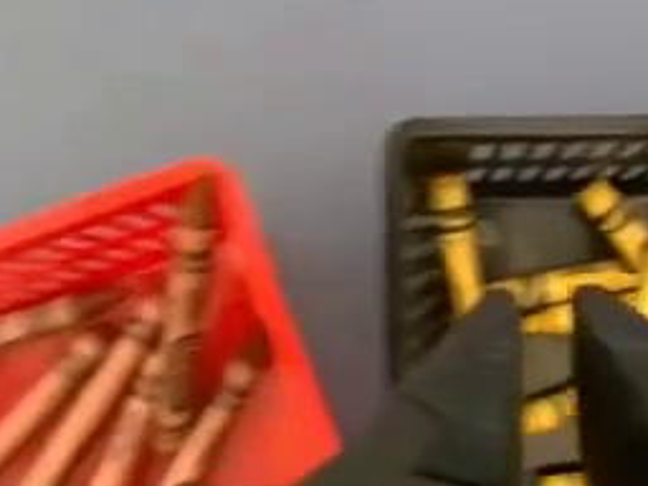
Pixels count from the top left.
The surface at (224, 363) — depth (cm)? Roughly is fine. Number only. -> 23
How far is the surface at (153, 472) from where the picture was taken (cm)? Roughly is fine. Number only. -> 23
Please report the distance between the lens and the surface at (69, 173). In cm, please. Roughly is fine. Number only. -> 24
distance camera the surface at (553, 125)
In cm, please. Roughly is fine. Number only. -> 17
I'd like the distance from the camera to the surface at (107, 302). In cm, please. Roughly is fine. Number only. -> 23
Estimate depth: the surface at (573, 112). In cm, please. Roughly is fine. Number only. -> 22
